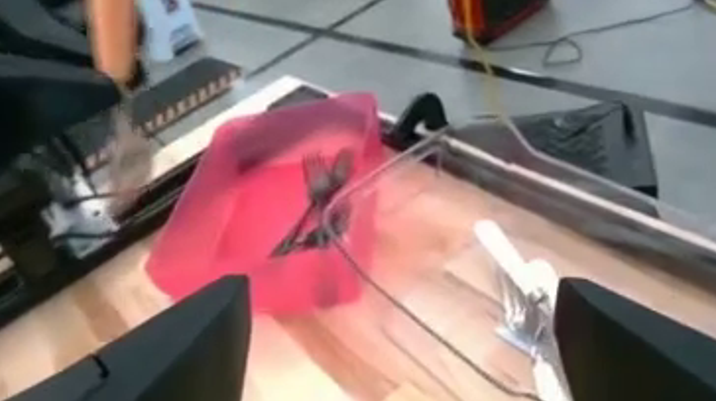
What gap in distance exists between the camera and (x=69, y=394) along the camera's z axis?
0.065 metres

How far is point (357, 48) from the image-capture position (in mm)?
3165

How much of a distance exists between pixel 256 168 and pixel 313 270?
0.851 feet

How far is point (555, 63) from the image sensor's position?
97.33 inches

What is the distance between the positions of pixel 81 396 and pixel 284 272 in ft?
1.499

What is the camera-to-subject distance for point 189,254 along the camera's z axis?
604 millimetres

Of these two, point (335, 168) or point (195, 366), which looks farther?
point (335, 168)

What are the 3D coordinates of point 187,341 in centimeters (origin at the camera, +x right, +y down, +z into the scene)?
(-2.1, 1.7, 7.8)

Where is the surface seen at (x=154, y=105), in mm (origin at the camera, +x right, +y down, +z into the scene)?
(-1078, -505, 3348)

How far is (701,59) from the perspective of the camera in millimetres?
2204

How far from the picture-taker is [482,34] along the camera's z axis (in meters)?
2.709

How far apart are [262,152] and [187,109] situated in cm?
257.7

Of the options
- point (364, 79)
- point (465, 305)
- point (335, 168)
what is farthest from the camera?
point (364, 79)

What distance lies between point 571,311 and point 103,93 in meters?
0.175

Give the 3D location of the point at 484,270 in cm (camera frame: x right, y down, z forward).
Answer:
(10.2, 5.6, 51.8)

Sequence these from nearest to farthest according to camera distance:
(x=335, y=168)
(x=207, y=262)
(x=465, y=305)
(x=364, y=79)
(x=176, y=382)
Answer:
(x=176, y=382) < (x=465, y=305) < (x=207, y=262) < (x=335, y=168) < (x=364, y=79)

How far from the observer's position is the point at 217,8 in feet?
14.246

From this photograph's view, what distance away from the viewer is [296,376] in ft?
1.599

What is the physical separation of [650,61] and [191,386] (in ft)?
8.226

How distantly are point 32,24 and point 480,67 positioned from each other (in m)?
2.518

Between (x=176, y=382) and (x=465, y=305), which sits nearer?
(x=176, y=382)

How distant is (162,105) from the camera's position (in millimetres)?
3307

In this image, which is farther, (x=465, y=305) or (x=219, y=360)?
(x=465, y=305)
